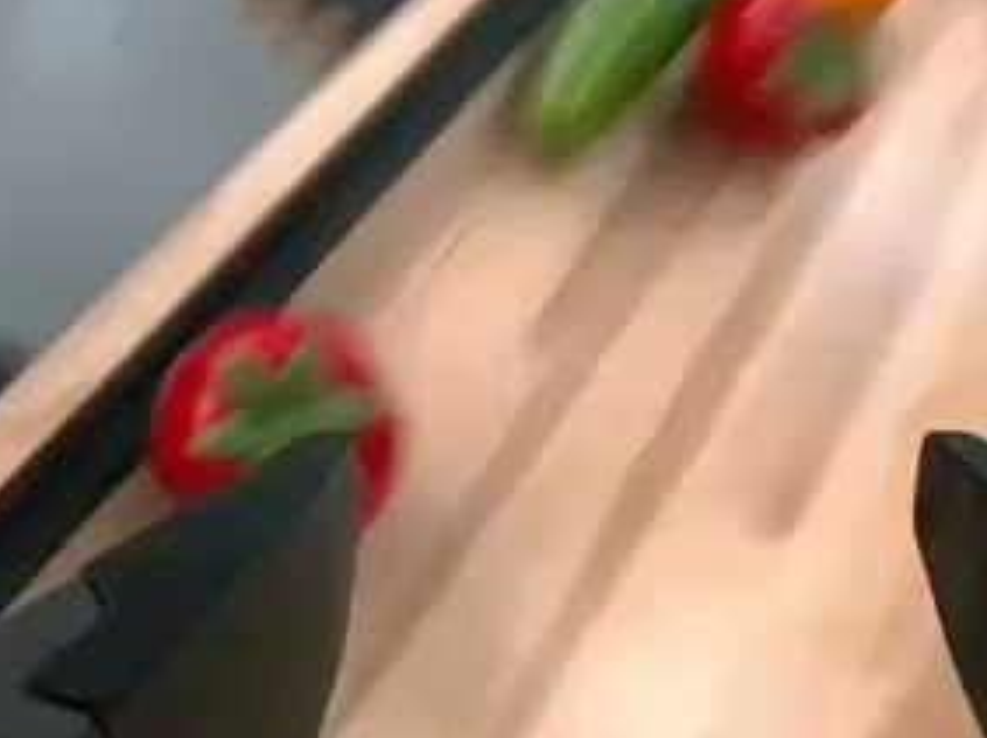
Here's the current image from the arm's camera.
Query: In a mirrored, selfie-style preview of this shot, which way from the red pepper at (778, 92) is the red tomato at (274, 382): left or right?
Result: right
Query: Laying a cloth over one half of the frame, left or right, which half leaves the red tomato at (274, 382) uncovered?
Result: right
Query: Starting a slow upward pan at the bottom of the picture, which would a viewer see before the other: the red tomato at (274, 382) or the red pepper at (778, 92)?
Result: the red tomato
